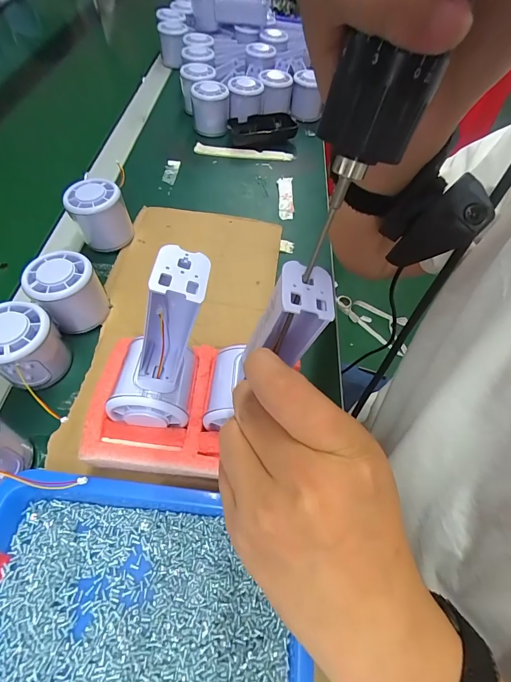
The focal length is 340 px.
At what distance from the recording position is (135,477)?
241mm

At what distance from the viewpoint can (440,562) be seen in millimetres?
268

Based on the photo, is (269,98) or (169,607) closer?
(169,607)

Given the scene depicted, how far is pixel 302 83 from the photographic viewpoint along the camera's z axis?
514 millimetres

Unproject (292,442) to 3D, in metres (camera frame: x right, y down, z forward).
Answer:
(0.015, 0.041, 0.136)

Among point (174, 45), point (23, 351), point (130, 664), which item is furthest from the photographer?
point (174, 45)

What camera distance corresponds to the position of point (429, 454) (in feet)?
0.917

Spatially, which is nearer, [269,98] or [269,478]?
[269,478]

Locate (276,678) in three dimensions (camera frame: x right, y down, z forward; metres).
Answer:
(0.012, 0.197, 0.197)

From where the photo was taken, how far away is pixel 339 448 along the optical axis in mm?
129

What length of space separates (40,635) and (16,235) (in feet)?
2.298

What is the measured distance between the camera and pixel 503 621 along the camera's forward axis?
22.1 cm

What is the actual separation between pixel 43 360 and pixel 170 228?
20.5 cm

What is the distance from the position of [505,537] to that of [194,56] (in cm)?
69.5

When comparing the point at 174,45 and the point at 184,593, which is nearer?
the point at 184,593

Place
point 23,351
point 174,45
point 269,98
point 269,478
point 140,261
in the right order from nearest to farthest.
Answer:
point 269,478
point 23,351
point 140,261
point 269,98
point 174,45

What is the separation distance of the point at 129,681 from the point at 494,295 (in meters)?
0.345

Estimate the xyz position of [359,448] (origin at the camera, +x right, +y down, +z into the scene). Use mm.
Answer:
(40, 42, 130)

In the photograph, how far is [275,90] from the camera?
514 millimetres

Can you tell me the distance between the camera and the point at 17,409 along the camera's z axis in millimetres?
281

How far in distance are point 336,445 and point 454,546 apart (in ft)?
0.692

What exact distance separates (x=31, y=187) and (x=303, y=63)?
578 millimetres

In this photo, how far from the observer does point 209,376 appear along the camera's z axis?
0.869ft
